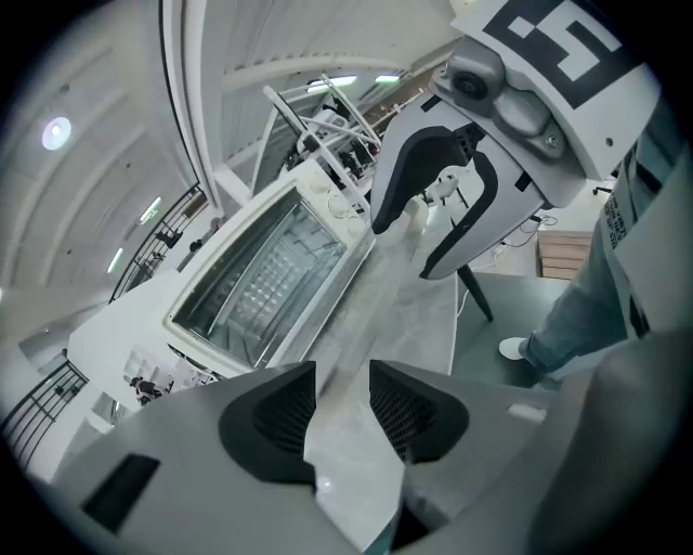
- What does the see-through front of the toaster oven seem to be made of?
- It seems to be made of glass.
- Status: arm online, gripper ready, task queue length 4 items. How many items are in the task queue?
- 4 items
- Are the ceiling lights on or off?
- They are on.
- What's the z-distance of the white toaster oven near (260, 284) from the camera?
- 46.7 cm
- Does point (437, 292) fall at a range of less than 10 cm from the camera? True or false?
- false
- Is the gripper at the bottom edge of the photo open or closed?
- The gripper is open, with a gap between its two black pads.
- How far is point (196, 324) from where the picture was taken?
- 20.7 cm
